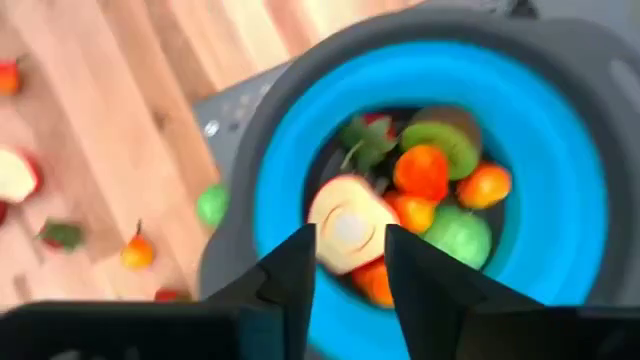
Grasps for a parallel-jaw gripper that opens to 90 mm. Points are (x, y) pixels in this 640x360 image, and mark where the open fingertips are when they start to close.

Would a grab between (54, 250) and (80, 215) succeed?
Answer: Yes

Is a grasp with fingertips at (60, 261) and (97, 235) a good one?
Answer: No

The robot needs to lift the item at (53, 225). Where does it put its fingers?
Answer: [[65, 210], [71, 257]]

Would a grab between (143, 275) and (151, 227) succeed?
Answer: Yes

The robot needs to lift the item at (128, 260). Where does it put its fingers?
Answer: [[135, 227], [150, 274]]

